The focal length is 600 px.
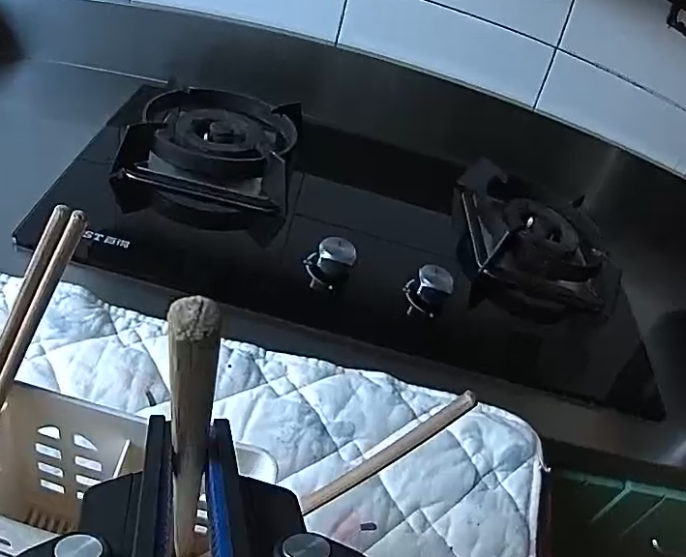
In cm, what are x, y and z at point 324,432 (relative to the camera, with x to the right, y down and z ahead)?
(-1.1, 11.8, 45.0)

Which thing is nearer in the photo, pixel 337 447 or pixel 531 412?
pixel 337 447

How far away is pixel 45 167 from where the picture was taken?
2.104 ft

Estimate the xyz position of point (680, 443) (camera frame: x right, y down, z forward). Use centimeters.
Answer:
(41.8, 18.5, 61.3)

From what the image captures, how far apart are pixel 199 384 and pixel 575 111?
0.96 metres

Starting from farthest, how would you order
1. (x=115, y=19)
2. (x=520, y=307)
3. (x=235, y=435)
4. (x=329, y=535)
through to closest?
1. (x=115, y=19)
2. (x=520, y=307)
3. (x=235, y=435)
4. (x=329, y=535)

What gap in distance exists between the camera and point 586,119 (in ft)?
3.02

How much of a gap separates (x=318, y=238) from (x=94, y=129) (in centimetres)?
34.5

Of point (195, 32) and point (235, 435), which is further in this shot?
point (195, 32)

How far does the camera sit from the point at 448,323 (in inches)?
24.94

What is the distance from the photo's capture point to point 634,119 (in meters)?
0.91

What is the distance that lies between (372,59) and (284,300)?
1.515 ft

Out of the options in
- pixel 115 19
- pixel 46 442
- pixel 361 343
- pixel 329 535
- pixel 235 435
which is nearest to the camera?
pixel 46 442

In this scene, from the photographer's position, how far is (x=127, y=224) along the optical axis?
0.60 meters

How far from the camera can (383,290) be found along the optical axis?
2.106ft

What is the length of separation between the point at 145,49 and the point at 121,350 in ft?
2.00

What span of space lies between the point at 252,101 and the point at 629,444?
0.64 meters

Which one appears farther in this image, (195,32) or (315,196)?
(195,32)

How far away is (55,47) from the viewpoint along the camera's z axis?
85.7 cm

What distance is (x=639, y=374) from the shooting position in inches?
26.48

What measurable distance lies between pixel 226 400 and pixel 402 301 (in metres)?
0.26

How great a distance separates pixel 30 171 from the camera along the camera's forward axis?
0.63 metres

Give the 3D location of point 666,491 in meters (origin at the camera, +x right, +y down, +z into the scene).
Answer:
(0.401, 0.239, 0.602)
